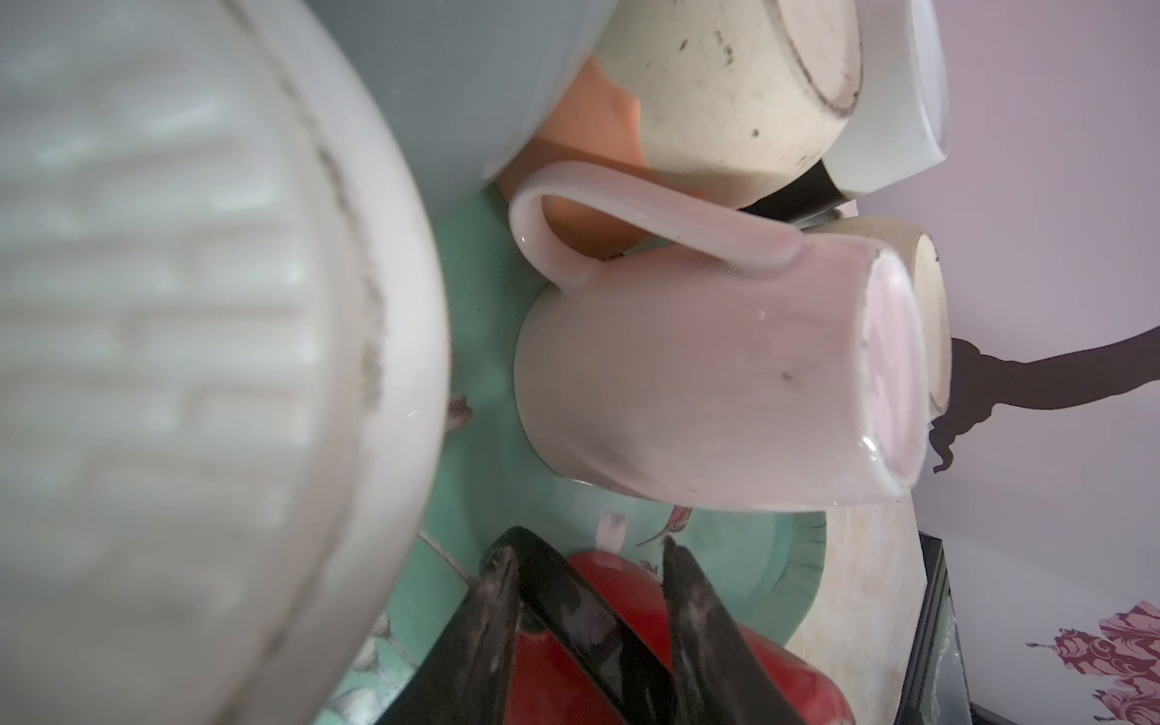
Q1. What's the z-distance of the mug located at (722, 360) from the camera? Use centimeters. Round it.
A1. The depth is 10 centimeters.

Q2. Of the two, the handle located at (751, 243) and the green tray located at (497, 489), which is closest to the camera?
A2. I'd say the handle.

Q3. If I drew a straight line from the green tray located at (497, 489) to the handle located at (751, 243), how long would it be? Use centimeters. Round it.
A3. They're about 11 centimeters apart.

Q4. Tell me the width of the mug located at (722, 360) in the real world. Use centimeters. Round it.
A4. Just about 8 centimeters.

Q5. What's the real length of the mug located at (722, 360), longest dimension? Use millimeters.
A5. It's 117 millimeters long.

